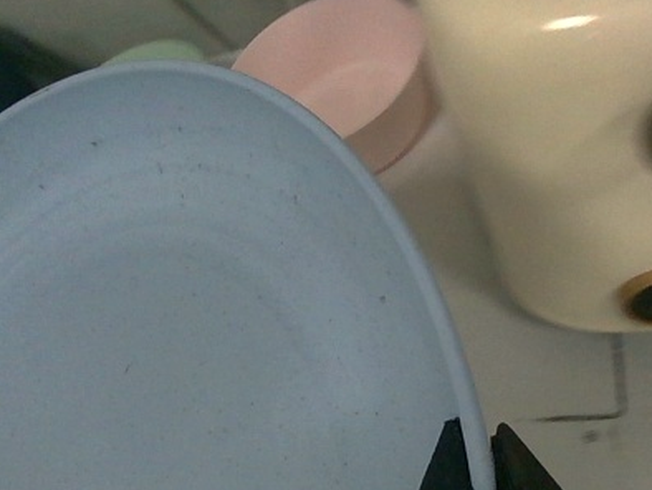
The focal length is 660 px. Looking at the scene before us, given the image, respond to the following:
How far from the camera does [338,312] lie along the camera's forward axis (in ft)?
0.42

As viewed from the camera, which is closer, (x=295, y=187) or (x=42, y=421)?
(x=295, y=187)

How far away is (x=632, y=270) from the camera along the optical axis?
20.6 centimetres

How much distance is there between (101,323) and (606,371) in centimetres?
18.7

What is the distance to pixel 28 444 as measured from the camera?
0.17 m

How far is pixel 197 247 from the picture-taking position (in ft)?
0.52

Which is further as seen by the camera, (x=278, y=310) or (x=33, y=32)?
(x=33, y=32)

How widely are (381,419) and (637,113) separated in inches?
3.91

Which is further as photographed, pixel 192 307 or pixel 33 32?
pixel 33 32

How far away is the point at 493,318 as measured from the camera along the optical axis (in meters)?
0.28

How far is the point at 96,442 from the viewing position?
0.16 m

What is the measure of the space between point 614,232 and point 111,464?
15.2cm

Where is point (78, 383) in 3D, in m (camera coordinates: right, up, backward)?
(-0.060, -0.034, -0.166)

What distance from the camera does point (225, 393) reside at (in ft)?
0.46

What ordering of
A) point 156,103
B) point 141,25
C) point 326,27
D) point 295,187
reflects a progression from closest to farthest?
point 295,187 → point 156,103 → point 326,27 → point 141,25

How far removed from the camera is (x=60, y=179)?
0.596ft

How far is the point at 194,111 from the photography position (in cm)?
15.4

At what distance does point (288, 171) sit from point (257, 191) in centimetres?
1.1

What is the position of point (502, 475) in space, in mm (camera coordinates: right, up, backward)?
(22, -29, -80)

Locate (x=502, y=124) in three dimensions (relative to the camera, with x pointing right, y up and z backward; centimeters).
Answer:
(4.7, 3.2, -17.4)

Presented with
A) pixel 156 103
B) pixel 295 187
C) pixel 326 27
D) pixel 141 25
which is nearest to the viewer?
pixel 295 187

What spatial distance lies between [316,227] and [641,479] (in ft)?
0.56

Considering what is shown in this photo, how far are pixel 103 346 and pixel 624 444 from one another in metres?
0.18
